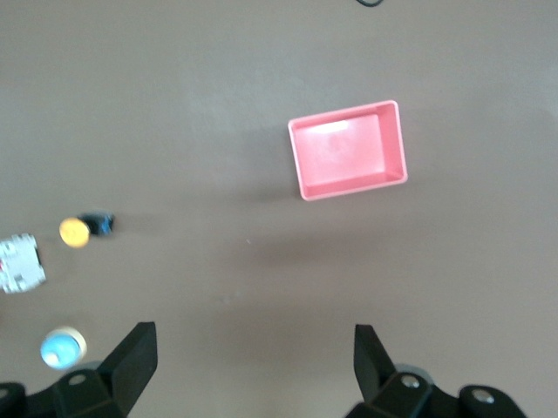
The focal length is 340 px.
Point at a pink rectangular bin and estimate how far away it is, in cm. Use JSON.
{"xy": [347, 150], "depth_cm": 51.7}
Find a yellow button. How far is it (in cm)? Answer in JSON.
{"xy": [74, 230], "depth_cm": 46.3}
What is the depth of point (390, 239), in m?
0.543
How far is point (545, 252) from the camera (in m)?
0.542
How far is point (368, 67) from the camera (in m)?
0.495
